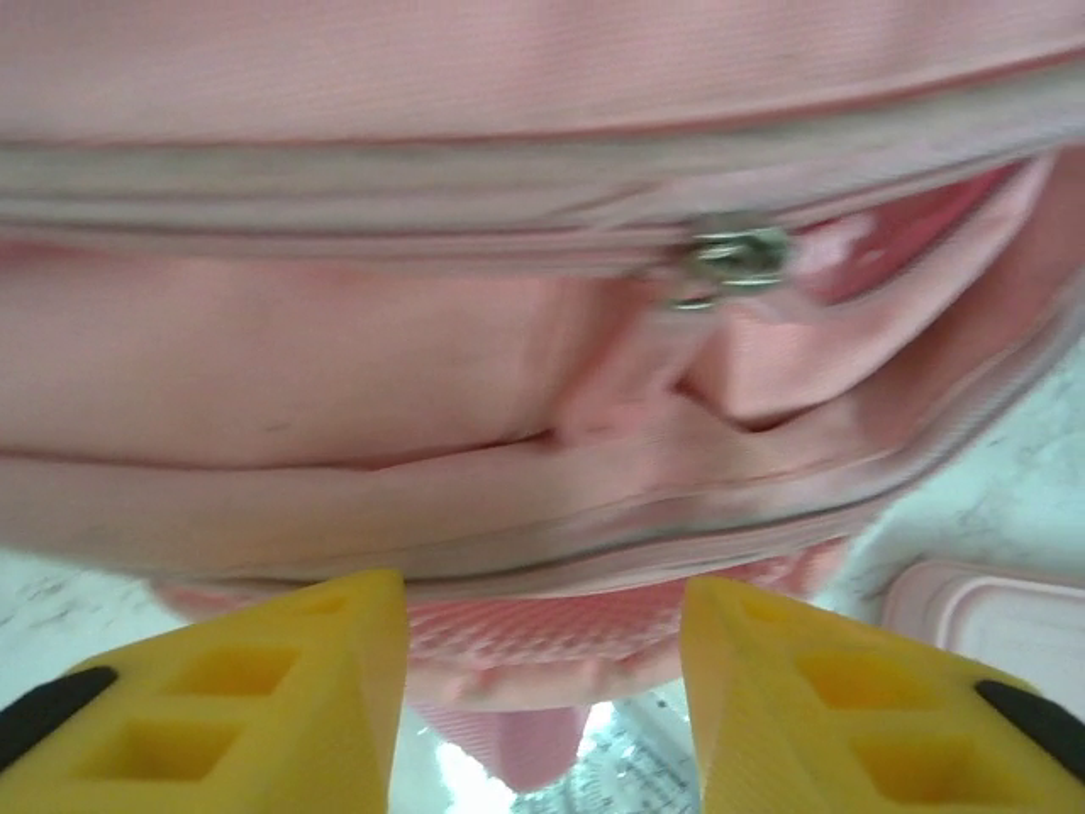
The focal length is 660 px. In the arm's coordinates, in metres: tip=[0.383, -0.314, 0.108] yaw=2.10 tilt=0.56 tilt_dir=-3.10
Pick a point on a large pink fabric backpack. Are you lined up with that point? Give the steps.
Large pink fabric backpack: pixel (548, 309)
Going straight down, the gripper lands at: (531, 595)
Error right in the image ≈ -0.003 m
Error up in the image ≈ 0.042 m
Image right, in the arm's axes = (cos(yaw), sin(yaw)) = (cos(2.10), sin(2.10)) = (-0.505, 0.863)
Image up, in the arm's axes = (-sin(yaw), cos(yaw)) = (-0.863, -0.505)
Move = error right × image right + error up × image up = -0.003 × (-0.505, 0.863) + 0.042 × (-0.863, -0.505) = (-0.035, -0.024) m
New position = tip + move = (0.383, -0.314) + (-0.035, -0.024) = (0.348, -0.338) m
Distance to move = √((-0.035)² + (-0.024)²) = 0.042 m
Lined up (within 0.02 m)? 0.042 ≥ 0.02, so no
